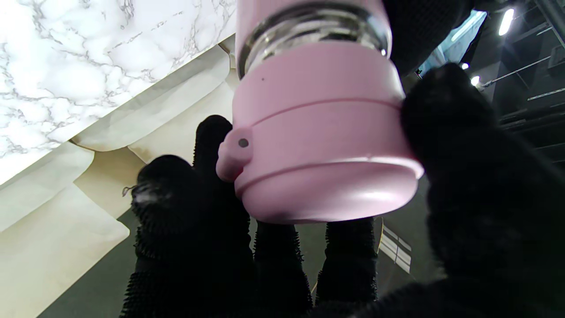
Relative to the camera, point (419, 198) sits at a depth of 88.5 cm.
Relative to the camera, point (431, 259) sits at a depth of 78.2 cm.
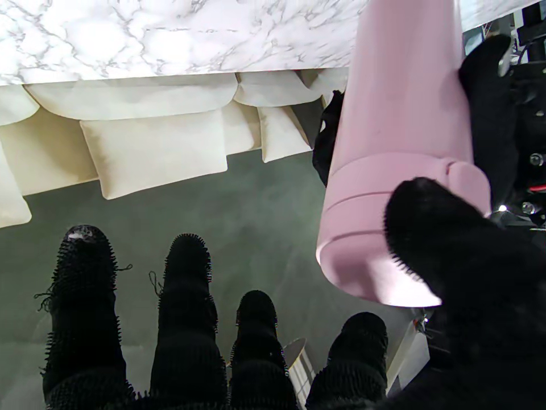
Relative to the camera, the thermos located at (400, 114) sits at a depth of 14.0 cm.
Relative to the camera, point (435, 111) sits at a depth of 14.0 cm.
